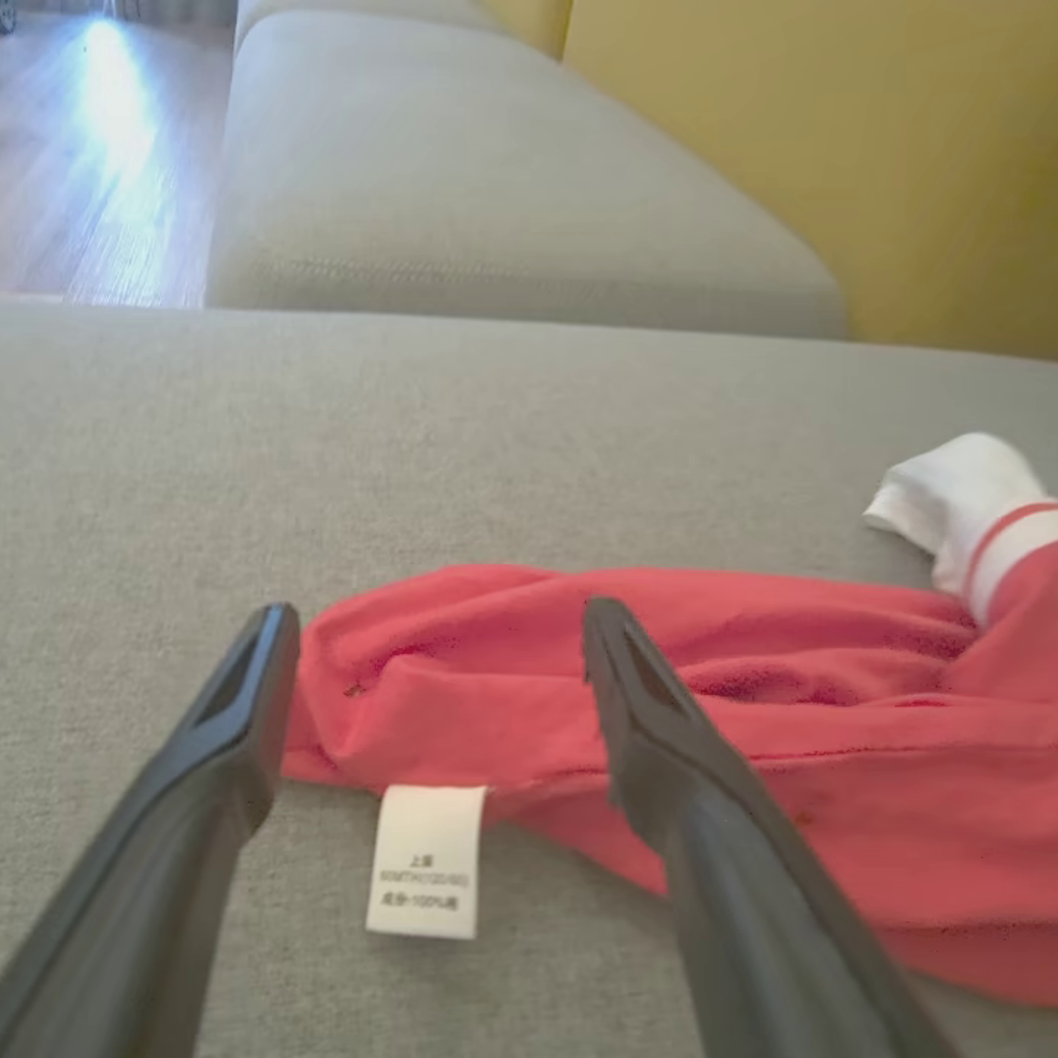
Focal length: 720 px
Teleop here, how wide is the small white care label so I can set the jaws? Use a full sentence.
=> The breadth of the small white care label is about 0.023 meters.
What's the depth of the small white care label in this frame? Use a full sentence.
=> In camera coordinates, the small white care label has a depth of 0.154 meters.
